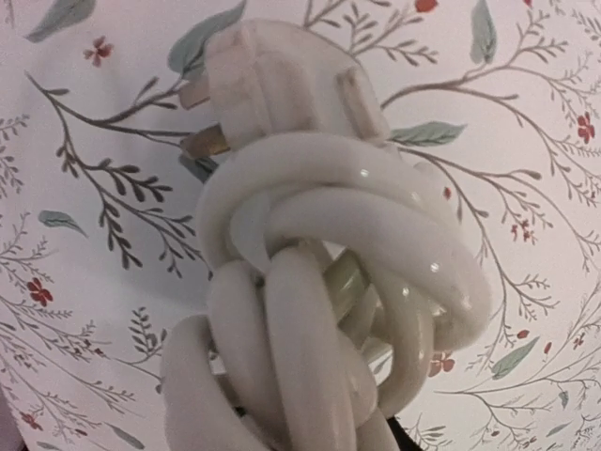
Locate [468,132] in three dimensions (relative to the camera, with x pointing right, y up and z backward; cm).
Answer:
(5.9, 3.1, -9.8)

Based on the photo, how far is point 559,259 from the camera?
11.6cm

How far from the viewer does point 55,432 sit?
0.439 feet

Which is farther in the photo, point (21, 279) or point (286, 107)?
point (21, 279)

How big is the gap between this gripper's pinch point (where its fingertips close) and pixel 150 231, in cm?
7.1

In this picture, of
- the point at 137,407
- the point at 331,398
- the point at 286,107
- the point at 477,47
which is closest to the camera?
the point at 331,398

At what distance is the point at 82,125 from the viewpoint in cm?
9.0

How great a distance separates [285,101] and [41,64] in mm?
98

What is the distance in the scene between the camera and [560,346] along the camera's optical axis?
133 millimetres

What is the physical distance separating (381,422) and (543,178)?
11.2 centimetres

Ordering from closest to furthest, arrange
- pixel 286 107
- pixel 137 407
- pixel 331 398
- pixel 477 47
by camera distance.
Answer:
pixel 331 398 → pixel 286 107 → pixel 477 47 → pixel 137 407

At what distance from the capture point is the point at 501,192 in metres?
0.105

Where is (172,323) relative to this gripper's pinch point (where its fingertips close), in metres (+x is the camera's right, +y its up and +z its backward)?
(-0.048, 0.013, -0.020)

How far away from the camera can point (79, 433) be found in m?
0.133

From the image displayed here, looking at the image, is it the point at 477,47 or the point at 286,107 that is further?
the point at 477,47

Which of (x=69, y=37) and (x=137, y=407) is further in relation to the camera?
(x=137, y=407)

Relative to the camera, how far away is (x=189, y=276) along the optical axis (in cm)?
10.7

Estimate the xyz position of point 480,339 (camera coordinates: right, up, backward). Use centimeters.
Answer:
(8.4, -5.5, -12.4)

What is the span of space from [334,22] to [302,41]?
24mm

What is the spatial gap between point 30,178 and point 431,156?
0.149 meters

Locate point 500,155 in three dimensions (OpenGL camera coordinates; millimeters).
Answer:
(75, 24, -101)

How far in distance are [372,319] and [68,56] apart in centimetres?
13.2

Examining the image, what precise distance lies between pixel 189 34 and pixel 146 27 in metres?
0.016

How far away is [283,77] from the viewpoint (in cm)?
6.9

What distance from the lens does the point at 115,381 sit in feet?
0.395

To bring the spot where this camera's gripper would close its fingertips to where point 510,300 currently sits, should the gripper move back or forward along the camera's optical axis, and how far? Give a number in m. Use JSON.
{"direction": "forward", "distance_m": 0.027}

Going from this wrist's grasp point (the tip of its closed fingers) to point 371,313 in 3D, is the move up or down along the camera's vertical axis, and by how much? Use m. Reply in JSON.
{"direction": "up", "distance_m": 0.028}
